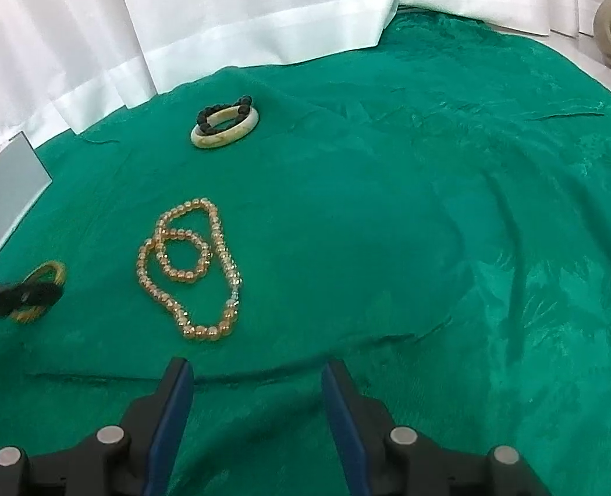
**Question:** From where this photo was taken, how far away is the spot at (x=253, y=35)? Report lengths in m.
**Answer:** 0.505 m

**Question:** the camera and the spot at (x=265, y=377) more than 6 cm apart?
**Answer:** yes

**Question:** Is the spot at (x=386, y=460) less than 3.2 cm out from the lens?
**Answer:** no

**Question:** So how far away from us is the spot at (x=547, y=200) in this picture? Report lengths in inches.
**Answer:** 7.5 in

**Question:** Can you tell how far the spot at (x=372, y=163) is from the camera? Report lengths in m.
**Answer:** 0.257 m

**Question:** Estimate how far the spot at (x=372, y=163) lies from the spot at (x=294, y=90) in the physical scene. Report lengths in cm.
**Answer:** 20.0 cm

